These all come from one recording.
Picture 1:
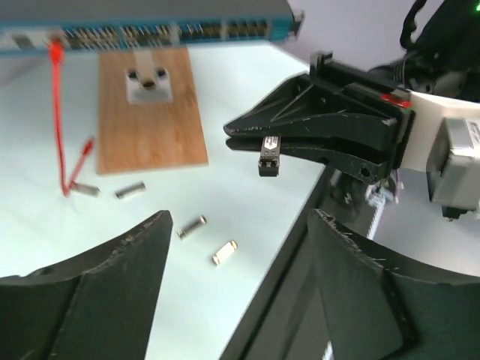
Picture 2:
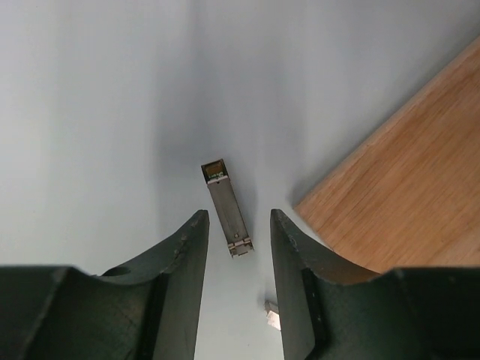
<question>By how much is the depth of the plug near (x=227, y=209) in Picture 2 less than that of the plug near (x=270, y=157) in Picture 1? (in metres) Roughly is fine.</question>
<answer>0.04m</answer>
